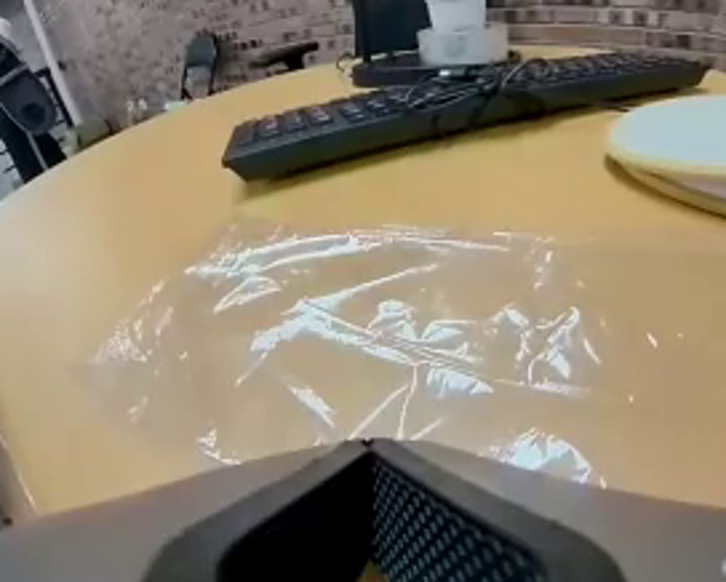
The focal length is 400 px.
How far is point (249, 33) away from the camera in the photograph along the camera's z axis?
1.899 meters

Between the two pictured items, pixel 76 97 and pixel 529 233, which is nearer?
pixel 529 233

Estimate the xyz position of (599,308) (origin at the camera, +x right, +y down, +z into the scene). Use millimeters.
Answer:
(93, 8, 146)

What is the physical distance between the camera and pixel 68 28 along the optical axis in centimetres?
274.0

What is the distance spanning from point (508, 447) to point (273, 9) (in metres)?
2.235

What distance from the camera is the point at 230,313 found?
0.183m

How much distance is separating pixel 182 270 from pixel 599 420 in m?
0.211

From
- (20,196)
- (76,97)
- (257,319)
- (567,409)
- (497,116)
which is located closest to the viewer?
(567,409)

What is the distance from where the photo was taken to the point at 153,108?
282.1 cm

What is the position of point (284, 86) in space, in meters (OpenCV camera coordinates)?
(-0.120, -0.308, 0.555)

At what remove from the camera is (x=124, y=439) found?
0.139m

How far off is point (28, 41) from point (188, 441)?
505.1 cm

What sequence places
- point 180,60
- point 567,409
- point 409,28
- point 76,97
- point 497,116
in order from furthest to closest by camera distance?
point 76,97
point 180,60
point 409,28
point 497,116
point 567,409

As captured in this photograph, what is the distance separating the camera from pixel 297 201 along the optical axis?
25.6 cm

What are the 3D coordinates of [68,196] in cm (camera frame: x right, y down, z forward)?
(-32.7, -9.9, 37.7)

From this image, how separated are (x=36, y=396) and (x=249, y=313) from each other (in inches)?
4.53

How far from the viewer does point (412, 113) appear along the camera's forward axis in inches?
10.44

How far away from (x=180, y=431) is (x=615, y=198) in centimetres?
23.7

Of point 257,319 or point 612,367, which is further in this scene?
point 257,319

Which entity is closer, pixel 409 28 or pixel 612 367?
pixel 612 367

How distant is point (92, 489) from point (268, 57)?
1224 millimetres

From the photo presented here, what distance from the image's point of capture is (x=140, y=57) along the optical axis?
2.502 metres

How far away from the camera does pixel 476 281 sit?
0.170m
